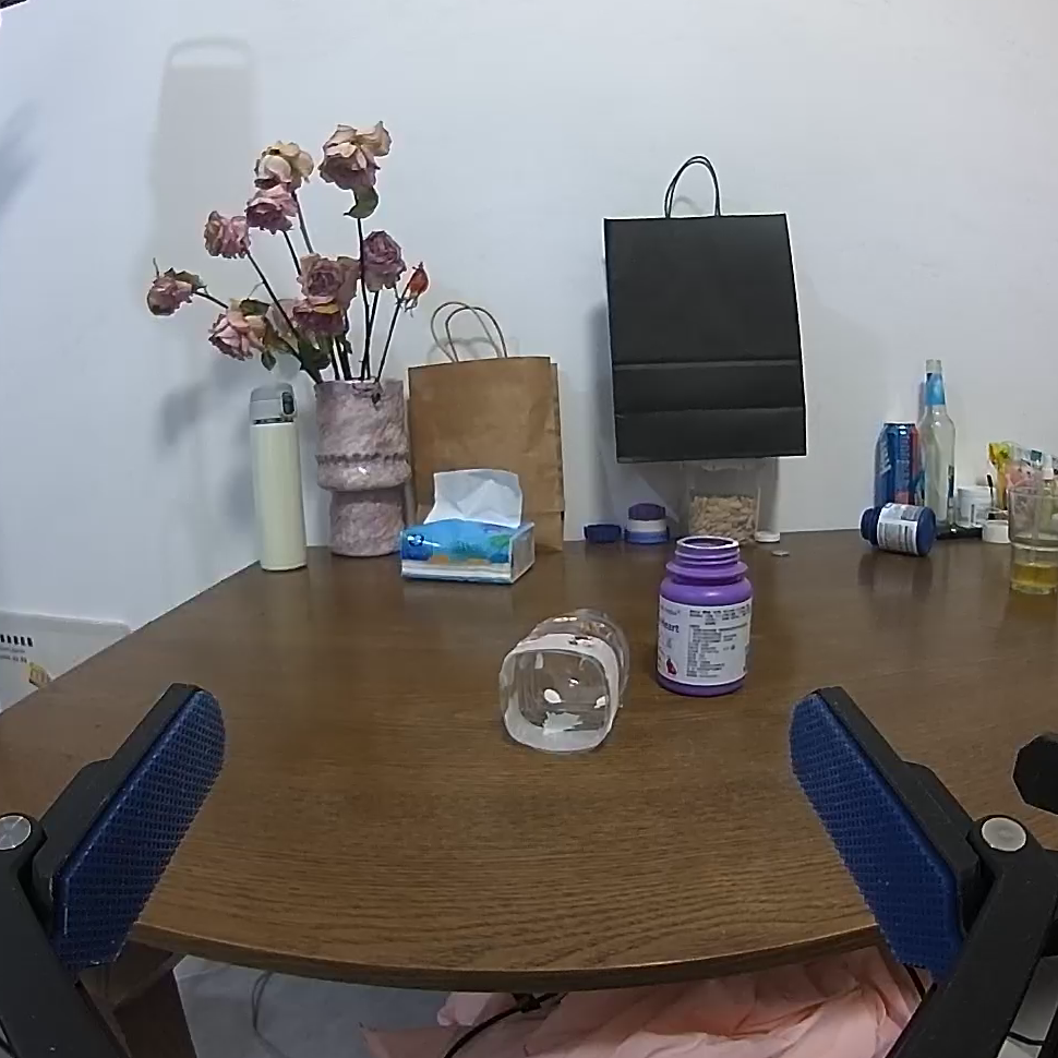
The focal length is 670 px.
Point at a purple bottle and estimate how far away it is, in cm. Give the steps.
Location: (706, 594)
Endpoints: (701, 695), (708, 535)
Size in pixels = sqrt((708 - 701)^2 + (695 - 535)^2) = 160 px
True size: about 10.5 cm
Distance = focal length * true size / size in pixels = 670 * 10.5 / 160 = 44.0 cm
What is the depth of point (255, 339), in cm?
78.3
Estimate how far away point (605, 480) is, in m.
0.970
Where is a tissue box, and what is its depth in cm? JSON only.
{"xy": [464, 551], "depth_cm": 73.3}
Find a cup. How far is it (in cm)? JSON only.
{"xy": [1040, 512], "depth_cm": 53.0}
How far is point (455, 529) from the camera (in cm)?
75.4
